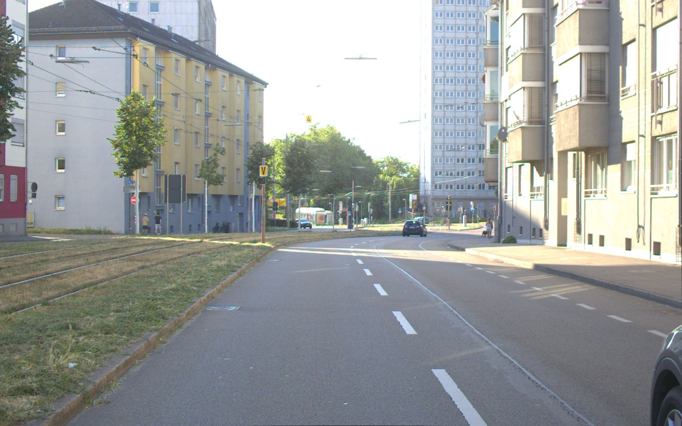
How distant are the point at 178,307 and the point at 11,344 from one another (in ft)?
13.9

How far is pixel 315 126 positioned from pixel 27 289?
36.1 m

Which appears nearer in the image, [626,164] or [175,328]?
[175,328]

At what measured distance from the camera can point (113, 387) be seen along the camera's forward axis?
9908 mm

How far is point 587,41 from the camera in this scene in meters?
35.4

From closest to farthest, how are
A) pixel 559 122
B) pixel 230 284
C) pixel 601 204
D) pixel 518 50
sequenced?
pixel 230 284 → pixel 601 204 → pixel 559 122 → pixel 518 50

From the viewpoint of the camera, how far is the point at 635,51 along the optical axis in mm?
33481

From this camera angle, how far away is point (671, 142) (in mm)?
30050

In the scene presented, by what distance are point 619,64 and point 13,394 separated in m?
28.8

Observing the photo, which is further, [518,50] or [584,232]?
[518,50]

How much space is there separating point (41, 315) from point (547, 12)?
3277 cm

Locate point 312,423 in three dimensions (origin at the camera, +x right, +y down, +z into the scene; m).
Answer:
(-0.18, 1.49, 8.49)

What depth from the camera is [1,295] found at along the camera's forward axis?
19.4 metres

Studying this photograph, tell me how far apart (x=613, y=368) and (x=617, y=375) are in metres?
0.56

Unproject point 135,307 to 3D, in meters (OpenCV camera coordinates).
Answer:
(-2.77, 1.34, 16.61)

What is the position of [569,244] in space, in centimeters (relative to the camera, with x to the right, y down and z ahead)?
(813, 125, 4286)

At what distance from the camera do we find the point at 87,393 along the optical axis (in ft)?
29.7

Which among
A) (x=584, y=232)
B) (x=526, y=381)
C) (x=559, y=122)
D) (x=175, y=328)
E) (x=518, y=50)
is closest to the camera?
(x=526, y=381)

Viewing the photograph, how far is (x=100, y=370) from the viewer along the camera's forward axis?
34.0 ft

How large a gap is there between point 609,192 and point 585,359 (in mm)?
25884

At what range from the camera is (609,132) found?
115 feet

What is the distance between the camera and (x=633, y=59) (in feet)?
110

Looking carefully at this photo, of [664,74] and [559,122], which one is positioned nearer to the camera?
[664,74]
